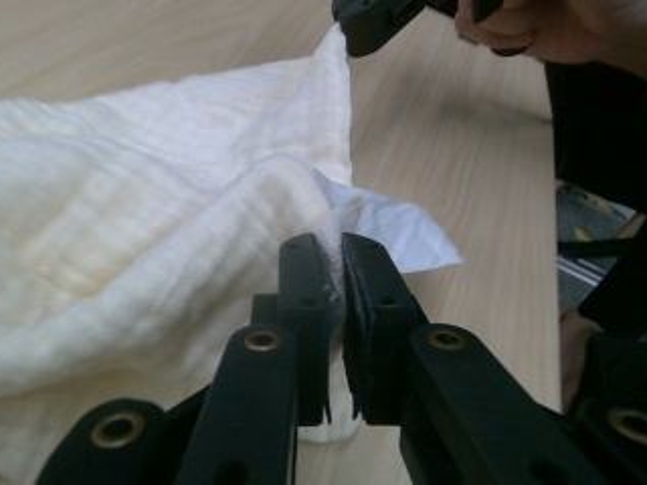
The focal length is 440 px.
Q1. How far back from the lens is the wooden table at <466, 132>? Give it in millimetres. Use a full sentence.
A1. From the lens, the wooden table at <466, 132> is about 311 mm away.

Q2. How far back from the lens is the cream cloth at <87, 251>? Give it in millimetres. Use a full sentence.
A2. From the lens, the cream cloth at <87, 251> is about 142 mm away.

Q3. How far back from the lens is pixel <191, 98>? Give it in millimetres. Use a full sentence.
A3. From the lens, pixel <191, 98> is about 215 mm away.

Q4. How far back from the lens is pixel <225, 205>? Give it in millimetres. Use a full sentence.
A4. From the lens, pixel <225, 205> is about 129 mm away.

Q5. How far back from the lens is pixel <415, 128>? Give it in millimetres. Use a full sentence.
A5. From the lens, pixel <415, 128> is about 293 mm away.

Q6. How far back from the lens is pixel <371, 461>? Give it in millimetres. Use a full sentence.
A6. From the lens, pixel <371, 461> is about 152 mm away.

